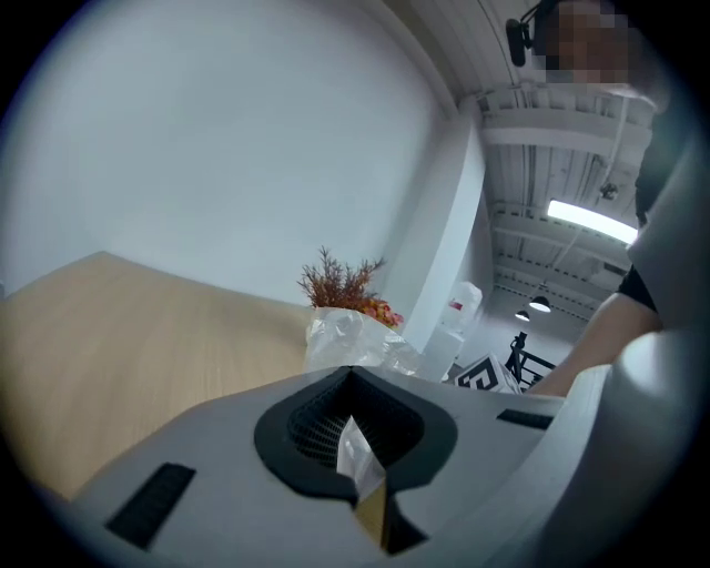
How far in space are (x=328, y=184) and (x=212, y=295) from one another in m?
0.636

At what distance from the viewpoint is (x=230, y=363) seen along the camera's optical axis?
0.813 ft

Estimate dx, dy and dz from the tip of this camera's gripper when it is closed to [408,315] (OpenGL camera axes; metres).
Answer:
(0.311, -0.147, -0.832)

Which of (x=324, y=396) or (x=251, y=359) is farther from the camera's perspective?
(x=251, y=359)

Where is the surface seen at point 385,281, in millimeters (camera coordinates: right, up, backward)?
(210, 1, -1107)

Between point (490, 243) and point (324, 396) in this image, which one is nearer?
point (324, 396)

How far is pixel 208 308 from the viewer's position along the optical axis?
0.363 meters

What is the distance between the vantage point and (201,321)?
30.4 cm

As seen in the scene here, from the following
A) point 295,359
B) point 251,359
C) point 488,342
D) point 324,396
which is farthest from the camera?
point 488,342

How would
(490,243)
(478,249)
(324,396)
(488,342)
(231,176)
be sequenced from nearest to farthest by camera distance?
(324,396) → (231,176) → (478,249) → (490,243) → (488,342)

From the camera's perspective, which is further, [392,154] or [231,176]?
[392,154]

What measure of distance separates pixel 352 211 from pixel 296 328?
0.610 meters

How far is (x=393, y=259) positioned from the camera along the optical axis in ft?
3.585

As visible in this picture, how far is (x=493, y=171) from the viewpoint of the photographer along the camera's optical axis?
187.2 centimetres

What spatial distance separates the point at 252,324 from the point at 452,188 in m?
1.307

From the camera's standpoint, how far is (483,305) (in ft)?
12.761

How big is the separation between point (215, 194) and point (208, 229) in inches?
4.78

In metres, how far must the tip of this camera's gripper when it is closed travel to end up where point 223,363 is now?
0.289

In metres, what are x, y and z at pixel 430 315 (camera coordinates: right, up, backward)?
(0.550, -0.245, -1.126)

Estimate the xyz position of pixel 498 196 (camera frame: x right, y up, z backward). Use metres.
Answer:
(2.599, 1.522, -2.272)

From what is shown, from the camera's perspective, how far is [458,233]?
1083 millimetres

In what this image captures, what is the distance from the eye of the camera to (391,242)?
103.8cm

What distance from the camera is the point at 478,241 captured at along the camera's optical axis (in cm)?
235.6

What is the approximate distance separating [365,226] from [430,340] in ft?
3.812

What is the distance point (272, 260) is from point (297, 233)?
0.153 m

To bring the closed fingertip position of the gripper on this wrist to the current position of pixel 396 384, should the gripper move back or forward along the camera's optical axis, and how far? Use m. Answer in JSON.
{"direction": "back", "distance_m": 0.032}

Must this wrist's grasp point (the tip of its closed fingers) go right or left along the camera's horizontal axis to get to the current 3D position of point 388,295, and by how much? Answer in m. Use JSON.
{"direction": "right", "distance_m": 0.215}
